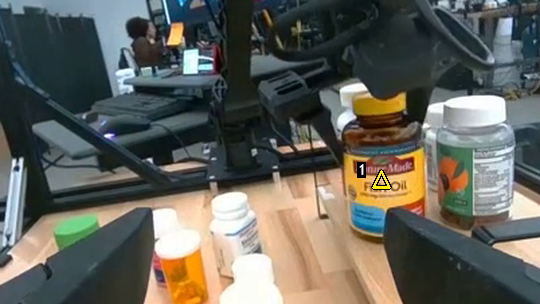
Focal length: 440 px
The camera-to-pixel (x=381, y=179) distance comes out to 379 mm.
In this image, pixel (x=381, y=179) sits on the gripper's right.
